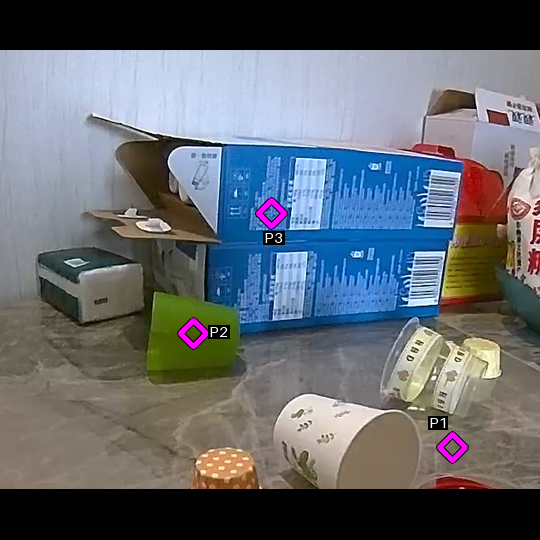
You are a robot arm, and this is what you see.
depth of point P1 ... 44.4 centimetres
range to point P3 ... 64.3 centimetres
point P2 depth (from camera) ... 55.0 centimetres
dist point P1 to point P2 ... 24.5 centimetres
